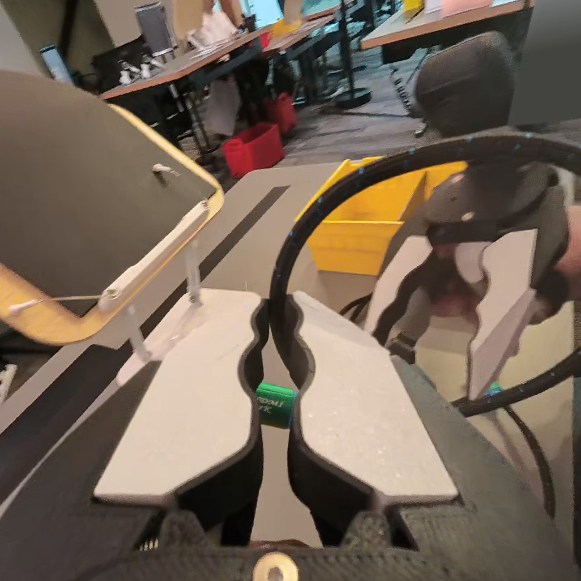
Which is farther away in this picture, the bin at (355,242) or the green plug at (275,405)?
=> the bin
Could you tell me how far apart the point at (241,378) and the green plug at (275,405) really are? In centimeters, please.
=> 6 cm
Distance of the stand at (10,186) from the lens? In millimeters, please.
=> 417 mm
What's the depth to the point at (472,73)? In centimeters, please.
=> 20 cm
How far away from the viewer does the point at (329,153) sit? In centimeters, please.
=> 305 cm
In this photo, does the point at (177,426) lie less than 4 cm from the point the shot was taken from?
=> no
